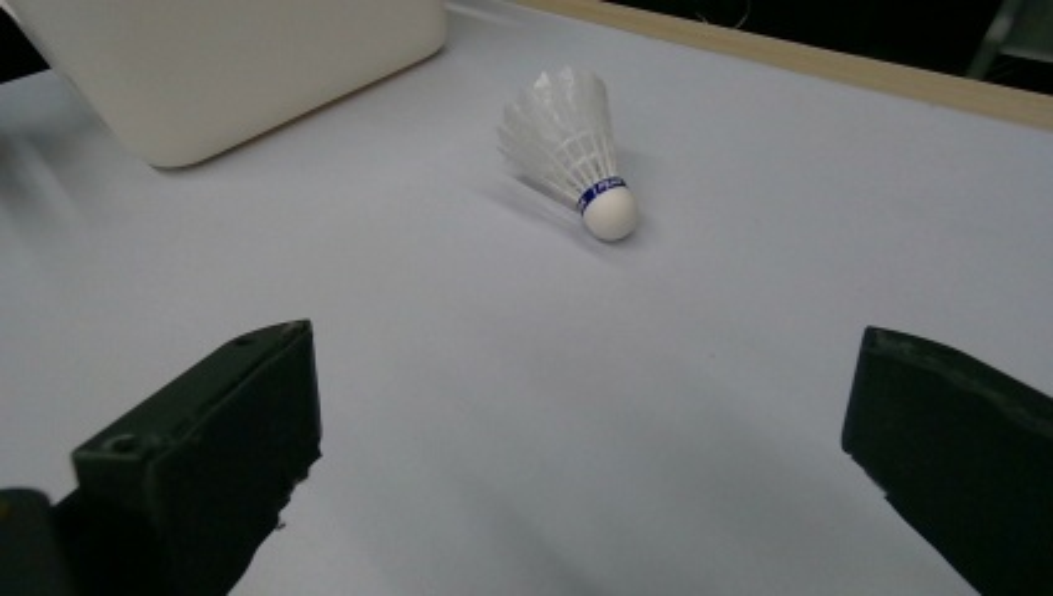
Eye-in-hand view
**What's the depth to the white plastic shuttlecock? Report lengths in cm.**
Around 25.3 centimetres

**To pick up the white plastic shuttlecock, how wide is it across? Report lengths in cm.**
Around 4.5 centimetres

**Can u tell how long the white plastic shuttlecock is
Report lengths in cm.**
Around 6.7 centimetres

